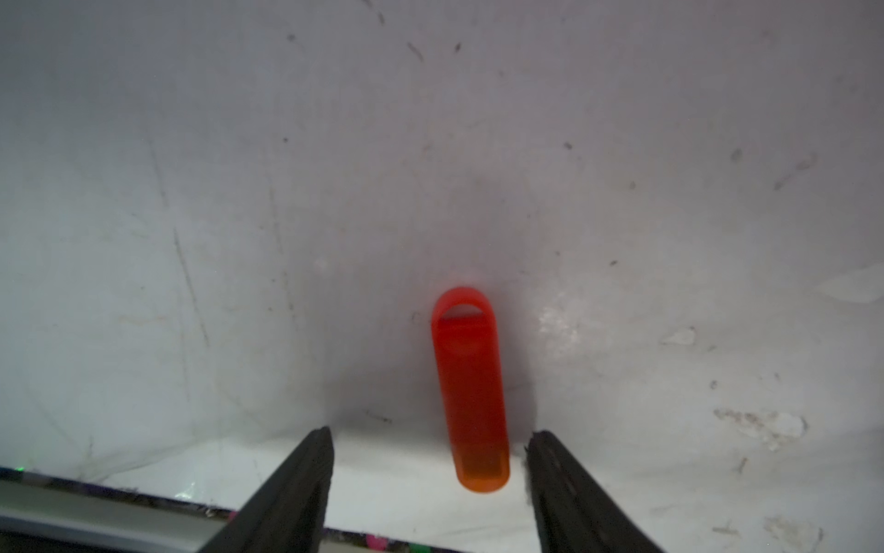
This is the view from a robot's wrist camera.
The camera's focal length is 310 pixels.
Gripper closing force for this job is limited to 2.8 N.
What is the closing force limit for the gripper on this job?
2.8 N
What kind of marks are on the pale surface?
Scratches, dark specks and chipped patches
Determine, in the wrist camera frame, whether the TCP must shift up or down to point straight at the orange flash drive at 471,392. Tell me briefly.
Go up.
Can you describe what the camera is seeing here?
A slim red object with a loop at one end lies on a worn, whitish surface between two dark gripper fingers. The surface has scratches, specks and chipped patches. Along the lower left, a pale edge and a dark strip with bits of colour can be seen.
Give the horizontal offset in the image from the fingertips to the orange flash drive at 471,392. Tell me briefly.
Estimate: 0.010 m right.
